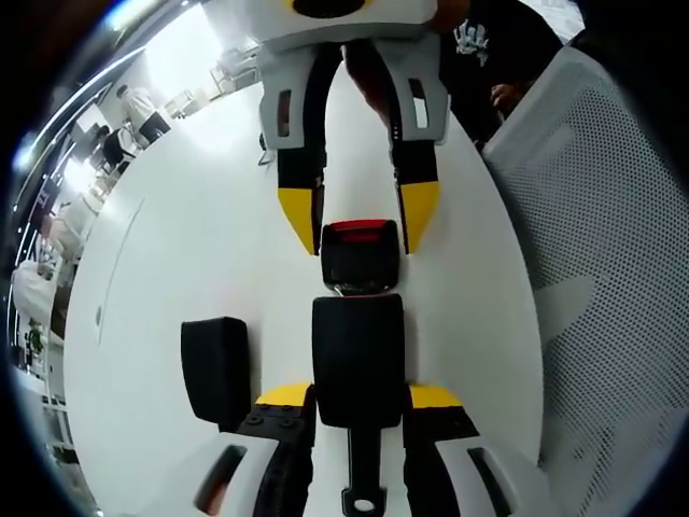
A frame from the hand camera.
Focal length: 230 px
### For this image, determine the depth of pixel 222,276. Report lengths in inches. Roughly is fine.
7

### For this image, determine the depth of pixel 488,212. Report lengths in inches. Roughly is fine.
7

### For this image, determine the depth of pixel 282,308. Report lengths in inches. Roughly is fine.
6

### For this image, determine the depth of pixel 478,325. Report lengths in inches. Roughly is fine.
5

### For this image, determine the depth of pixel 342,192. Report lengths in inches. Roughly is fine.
8

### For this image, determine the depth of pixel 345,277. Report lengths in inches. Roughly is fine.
6

